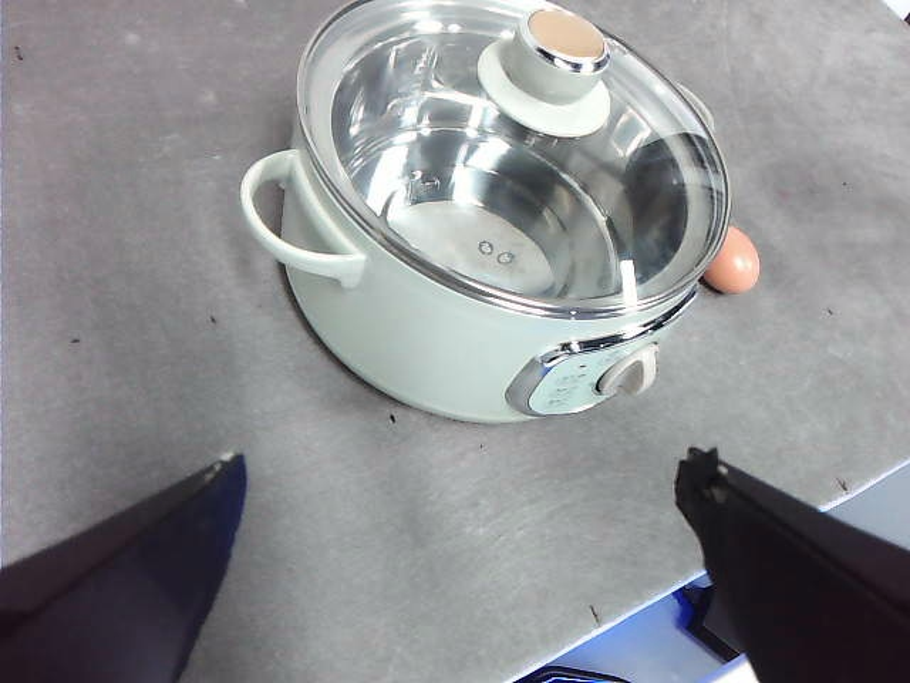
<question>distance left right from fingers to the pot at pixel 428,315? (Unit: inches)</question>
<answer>Left by 0.7 inches.</answer>
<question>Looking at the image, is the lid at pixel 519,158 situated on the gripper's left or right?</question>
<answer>Right.</answer>
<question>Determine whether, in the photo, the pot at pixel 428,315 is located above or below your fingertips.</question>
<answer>Above.</answer>
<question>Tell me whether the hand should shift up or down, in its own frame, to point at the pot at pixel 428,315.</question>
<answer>Down.</answer>
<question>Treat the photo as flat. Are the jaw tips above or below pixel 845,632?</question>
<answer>Above.</answer>
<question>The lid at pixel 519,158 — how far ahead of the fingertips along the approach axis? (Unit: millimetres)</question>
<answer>355 millimetres.</answer>
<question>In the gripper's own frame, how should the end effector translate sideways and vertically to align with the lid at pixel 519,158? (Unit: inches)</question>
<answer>Right by 1.5 inches, up by 1.3 inches.</answer>
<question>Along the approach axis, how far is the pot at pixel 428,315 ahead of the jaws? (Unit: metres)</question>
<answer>0.168 metres.</answer>
